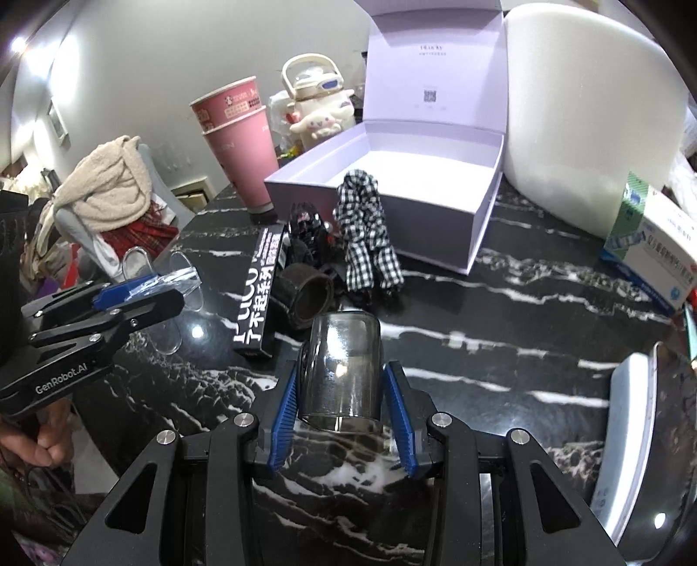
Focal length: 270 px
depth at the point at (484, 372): 14.9 cm
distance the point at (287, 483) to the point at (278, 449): 9.0 cm
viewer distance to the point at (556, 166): 19.2 cm
